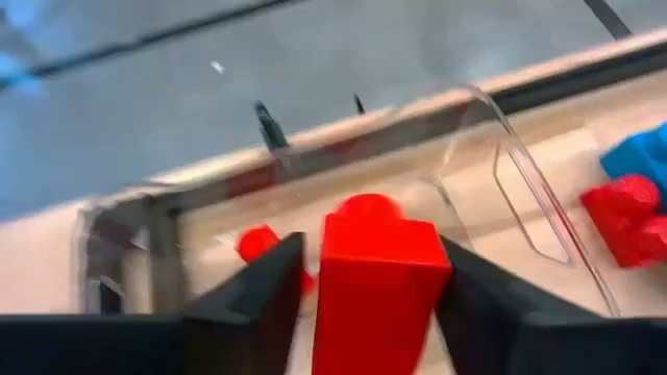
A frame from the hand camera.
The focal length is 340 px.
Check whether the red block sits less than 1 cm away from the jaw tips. no
